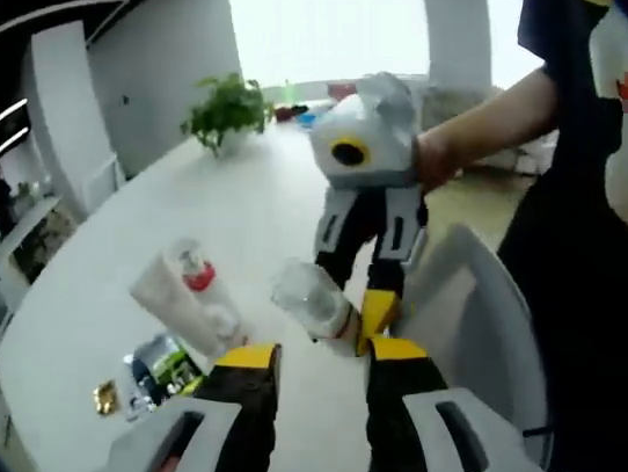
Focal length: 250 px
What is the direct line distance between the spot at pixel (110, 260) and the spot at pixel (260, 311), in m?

About 0.502 meters.

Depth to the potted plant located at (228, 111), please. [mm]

About 792 millimeters.

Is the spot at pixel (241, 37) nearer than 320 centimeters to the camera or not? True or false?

True.

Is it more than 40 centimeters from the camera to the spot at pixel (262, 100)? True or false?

True.

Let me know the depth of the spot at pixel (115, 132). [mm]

About 2432 millimeters.

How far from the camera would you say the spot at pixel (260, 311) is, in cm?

About 37.9 centimeters.

